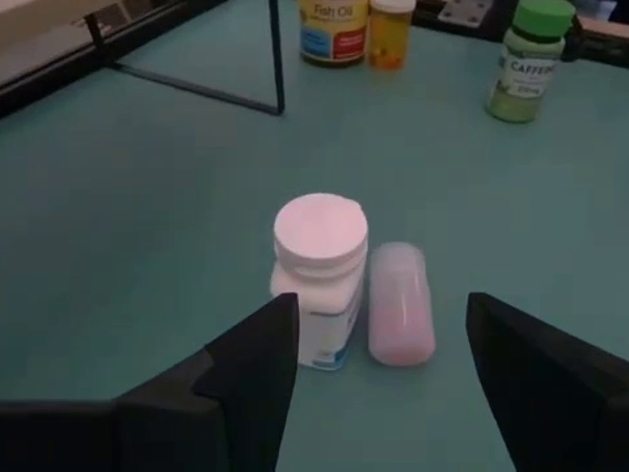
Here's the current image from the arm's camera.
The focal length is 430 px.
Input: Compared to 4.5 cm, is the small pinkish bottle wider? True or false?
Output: false
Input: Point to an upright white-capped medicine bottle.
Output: (320, 274)
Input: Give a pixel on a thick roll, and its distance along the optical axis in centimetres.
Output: not in frame
